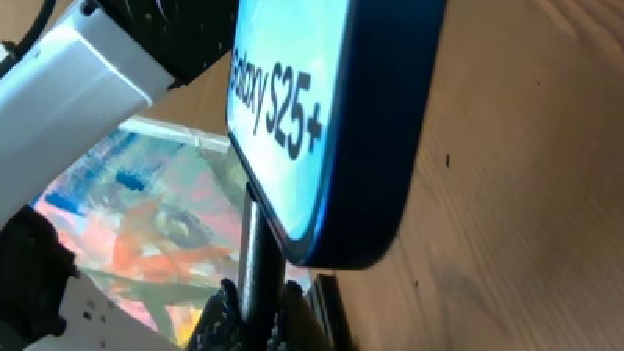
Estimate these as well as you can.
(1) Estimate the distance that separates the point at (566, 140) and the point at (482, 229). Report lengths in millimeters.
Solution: 99
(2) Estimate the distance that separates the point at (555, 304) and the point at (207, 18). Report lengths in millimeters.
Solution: 296
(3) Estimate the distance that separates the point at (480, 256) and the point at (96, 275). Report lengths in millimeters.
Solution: 960
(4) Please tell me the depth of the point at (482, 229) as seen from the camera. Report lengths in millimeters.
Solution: 439
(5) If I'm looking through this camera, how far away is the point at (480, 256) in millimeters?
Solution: 435
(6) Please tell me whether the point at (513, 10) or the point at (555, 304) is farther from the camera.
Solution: point at (513, 10)
